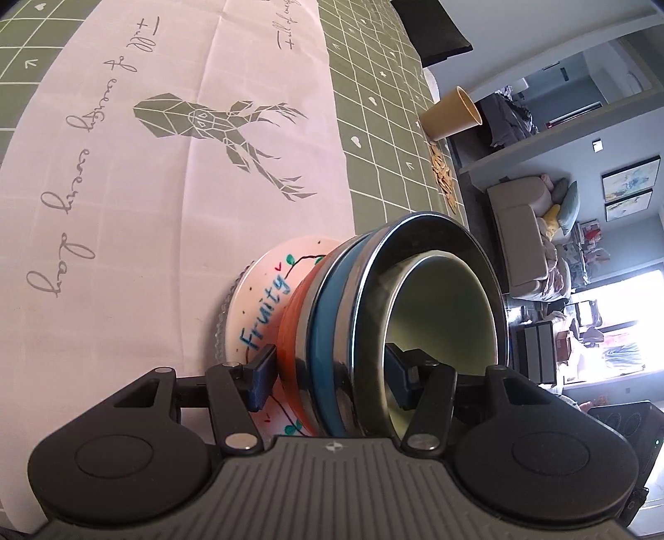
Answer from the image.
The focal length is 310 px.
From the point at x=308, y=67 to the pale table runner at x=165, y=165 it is 229 millimeters.
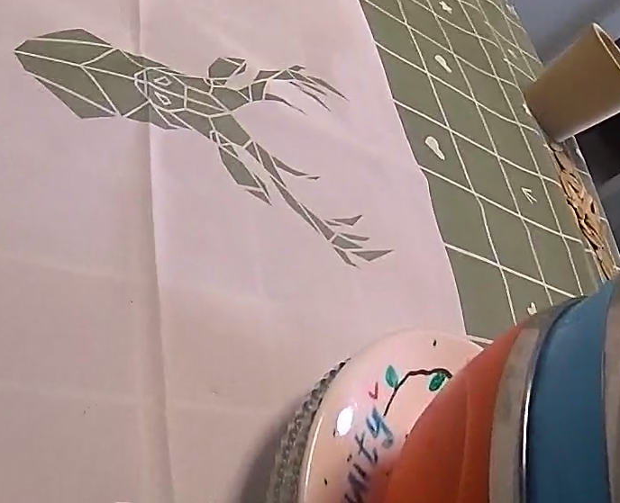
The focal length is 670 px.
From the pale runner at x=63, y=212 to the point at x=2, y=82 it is 53 millimeters.
